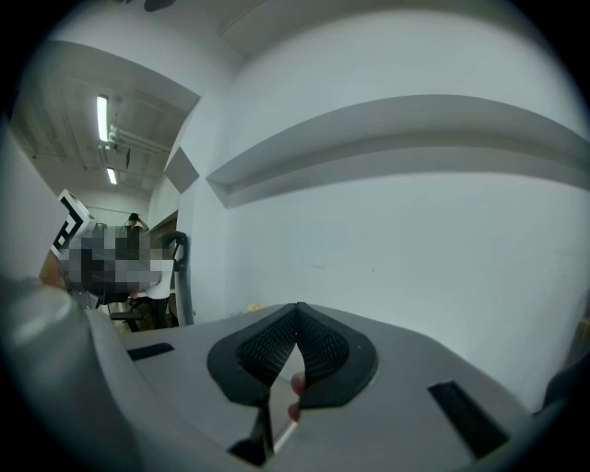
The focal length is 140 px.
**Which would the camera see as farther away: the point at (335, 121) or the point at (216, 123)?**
point at (216, 123)

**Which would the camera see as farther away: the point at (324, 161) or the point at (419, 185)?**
point at (324, 161)

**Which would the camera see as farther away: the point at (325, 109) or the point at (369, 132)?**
point at (369, 132)

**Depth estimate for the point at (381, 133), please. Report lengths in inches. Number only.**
13.7

